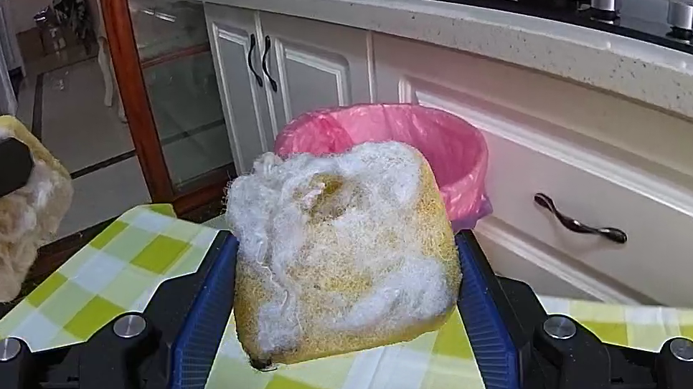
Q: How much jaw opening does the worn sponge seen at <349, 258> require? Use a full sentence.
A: In reality, the worn sponge seen at <349, 258> is 2.2 inches wide.
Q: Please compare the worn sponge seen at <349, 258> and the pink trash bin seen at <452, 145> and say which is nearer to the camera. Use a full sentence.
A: The nearer to the camera, of the worn sponge seen at <349, 258> and the pink trash bin seen at <452, 145>, is the worn sponge.
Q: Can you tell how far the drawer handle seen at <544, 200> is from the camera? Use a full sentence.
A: The z-distance from the camera to the drawer handle seen at <544, 200> is 19.4 inches.
